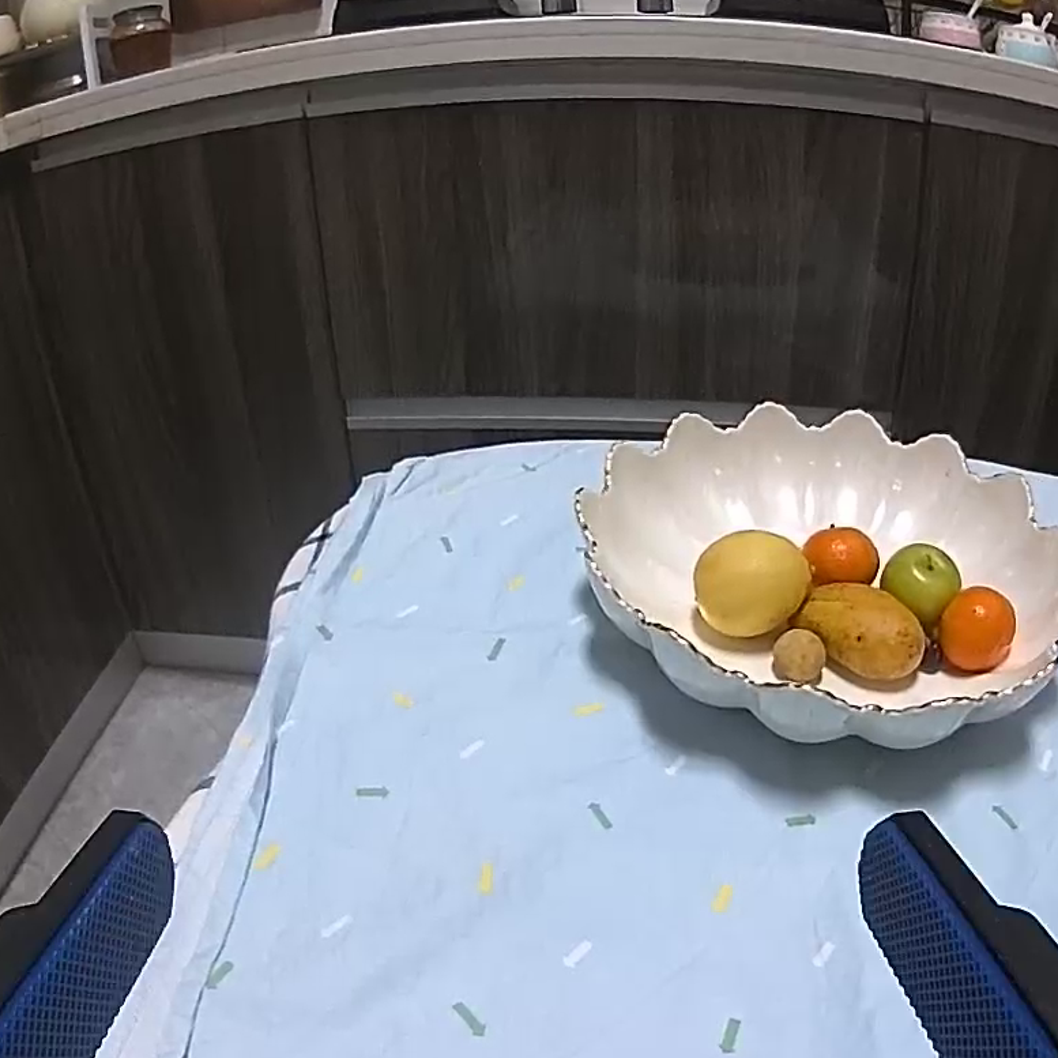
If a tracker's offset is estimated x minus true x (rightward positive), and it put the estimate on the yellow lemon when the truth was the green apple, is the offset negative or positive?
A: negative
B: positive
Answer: A
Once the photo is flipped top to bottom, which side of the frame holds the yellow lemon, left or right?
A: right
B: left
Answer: A
